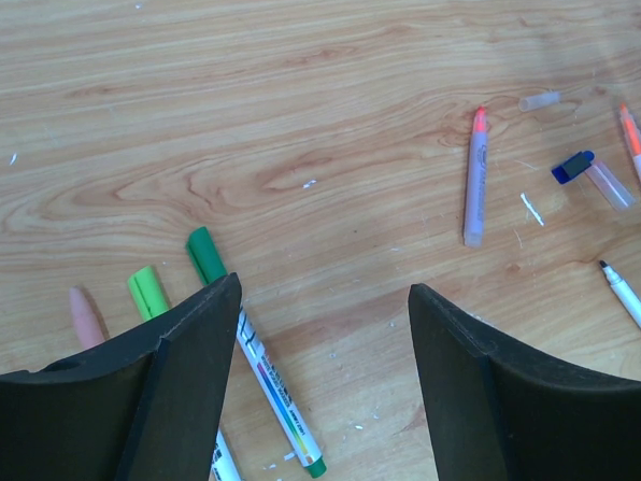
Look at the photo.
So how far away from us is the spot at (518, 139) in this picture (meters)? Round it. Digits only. 0.30
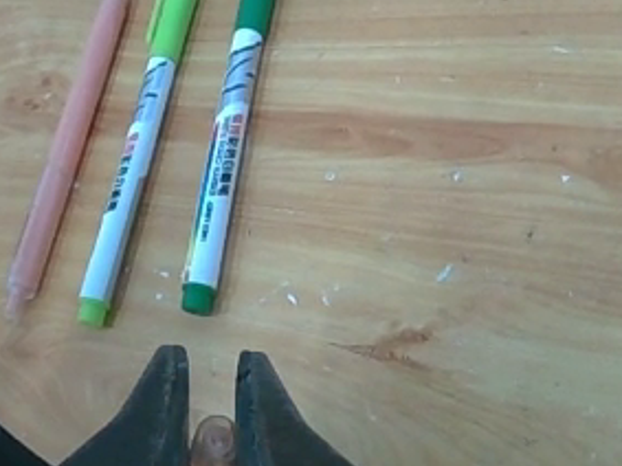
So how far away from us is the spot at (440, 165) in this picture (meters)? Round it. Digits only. 0.25
